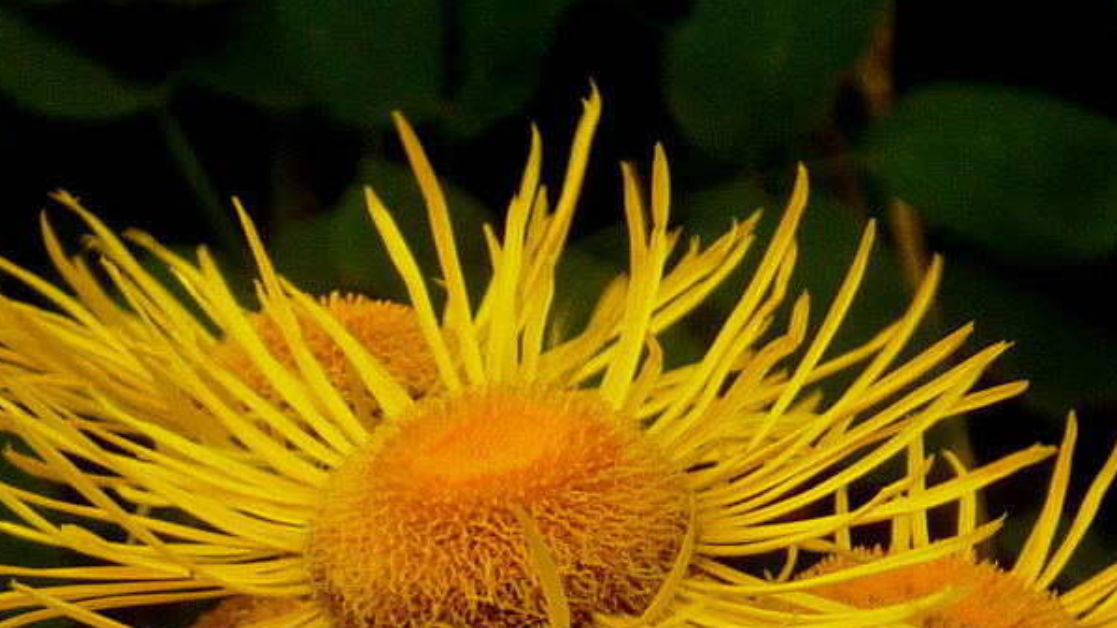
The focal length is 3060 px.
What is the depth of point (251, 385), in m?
0.240
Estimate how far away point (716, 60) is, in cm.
35.9
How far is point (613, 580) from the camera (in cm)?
20.8
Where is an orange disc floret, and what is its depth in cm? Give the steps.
Pixel: (499, 520)
Opposite edges: (305, 557), (682, 485)
Size in pixels = sqrt((682 - 305)**2 + (557 - 485)**2) = 384 px
Physical size ~ 2.6 cm
Depth = focal length * physical size / size in pixels = 3060 * 2.6 / 384 = 20.7 cm
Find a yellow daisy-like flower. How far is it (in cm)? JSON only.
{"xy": [411, 550], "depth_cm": 21.0}
